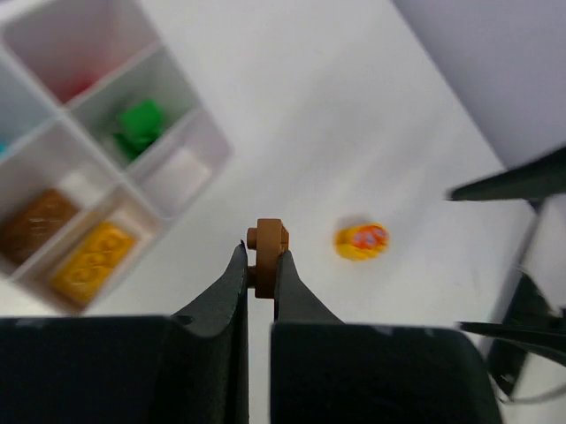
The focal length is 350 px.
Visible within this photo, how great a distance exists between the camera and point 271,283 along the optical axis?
103 millimetres

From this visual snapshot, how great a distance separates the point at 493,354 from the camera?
51.9 cm

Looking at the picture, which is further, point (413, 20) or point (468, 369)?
point (413, 20)

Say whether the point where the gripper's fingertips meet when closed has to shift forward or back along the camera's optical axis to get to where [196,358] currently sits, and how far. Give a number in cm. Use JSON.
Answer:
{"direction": "back", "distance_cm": 10.5}

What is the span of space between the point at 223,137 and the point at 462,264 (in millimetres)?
420

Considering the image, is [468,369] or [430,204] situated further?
[430,204]

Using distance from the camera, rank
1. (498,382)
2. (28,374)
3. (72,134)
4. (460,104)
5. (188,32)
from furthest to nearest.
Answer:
(460,104), (498,382), (188,32), (72,134), (28,374)

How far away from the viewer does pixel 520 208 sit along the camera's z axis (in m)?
0.624

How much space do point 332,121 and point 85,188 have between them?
30.6 cm

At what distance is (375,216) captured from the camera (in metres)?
0.467

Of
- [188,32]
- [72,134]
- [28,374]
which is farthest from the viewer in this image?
[188,32]

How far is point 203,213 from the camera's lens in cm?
36.4

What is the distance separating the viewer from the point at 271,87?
16.86 inches

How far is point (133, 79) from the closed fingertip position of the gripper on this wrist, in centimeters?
19.0

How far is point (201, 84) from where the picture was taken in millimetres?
388

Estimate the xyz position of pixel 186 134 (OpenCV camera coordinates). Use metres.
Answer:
(-0.088, -0.073, 0.319)

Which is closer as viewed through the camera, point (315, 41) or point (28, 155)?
point (28, 155)

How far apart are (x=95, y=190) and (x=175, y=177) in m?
0.075

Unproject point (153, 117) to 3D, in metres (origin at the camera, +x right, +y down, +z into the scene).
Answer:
(-0.107, -0.081, 0.288)

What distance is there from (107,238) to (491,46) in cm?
64.6

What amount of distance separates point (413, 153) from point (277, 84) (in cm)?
23.3

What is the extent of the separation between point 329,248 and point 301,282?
32.7cm

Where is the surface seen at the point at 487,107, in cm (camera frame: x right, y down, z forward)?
(38.5, -20.0, 63.9)

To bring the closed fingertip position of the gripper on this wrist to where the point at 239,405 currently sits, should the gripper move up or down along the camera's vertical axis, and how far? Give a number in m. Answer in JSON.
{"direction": "down", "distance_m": 0.023}

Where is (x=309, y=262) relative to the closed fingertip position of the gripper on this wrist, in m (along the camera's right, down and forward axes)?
(0.038, 0.040, 0.260)

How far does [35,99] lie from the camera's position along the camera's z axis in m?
0.234

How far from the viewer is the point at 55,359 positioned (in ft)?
0.104
